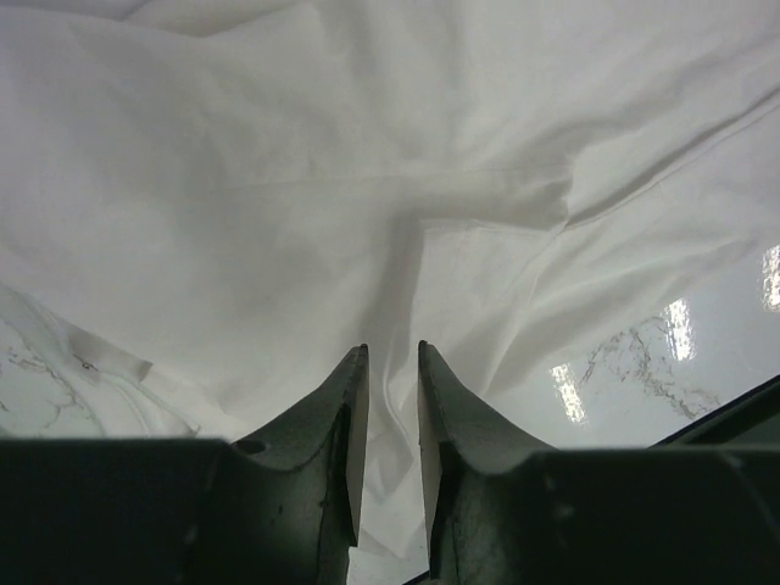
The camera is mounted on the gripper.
find the forward offset of the white cloth at 252,188 from the fingertips along the approach axis
(in m) Digits only. 0.072
If I wanted my jaws lined up with the white cloth at 252,188, how far would I slide sideways? (in m) Digits only. Use signs: + is left. +0.055
